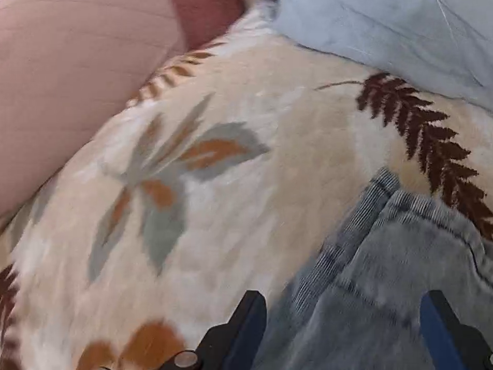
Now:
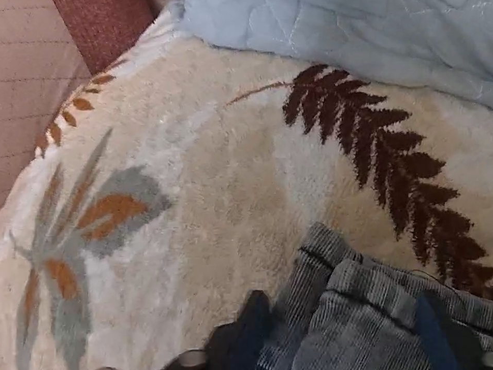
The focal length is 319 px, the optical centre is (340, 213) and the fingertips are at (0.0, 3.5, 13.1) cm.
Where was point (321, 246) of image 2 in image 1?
[385, 180]
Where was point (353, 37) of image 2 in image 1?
[412, 54]
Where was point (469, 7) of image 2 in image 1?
out of view
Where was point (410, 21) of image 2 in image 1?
[455, 47]
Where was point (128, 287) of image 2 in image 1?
[225, 202]
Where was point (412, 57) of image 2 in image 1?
[454, 75]
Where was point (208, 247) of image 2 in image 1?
[296, 181]
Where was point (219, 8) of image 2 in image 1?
[310, 15]
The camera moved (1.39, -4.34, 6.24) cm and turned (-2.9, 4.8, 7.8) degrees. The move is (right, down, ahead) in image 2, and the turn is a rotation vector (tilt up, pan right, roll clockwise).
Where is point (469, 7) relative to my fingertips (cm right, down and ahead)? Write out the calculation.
Match in image 1: out of view, so can't triangulate
Depth by eye ≈ 17.2 cm
Right of the camera ≈ 8.9 cm
Down from the camera ≈ -14.2 cm
Offset = (right, down, depth) − fingertips = (8.9, -14.2, 17.2) − (0.0, 3.5, 13.1) = (8.9, -17.7, 4.1) cm
Would closing now pinch that exact spot? no
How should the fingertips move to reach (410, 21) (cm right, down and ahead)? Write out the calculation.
Match in image 1: (455, 47)
Lens distortion: too large to triangulate
Depth by eye ≈ 19.2 cm
Right of the camera ≈ 4.9 cm
Down from the camera ≈ -13.6 cm
Offset = (right, down, depth) − fingertips = (4.9, -13.6, 19.2) − (0.0, 3.5, 13.1) = (4.9, -17.1, 6.1) cm
Would closing now pinch that exact spot? no
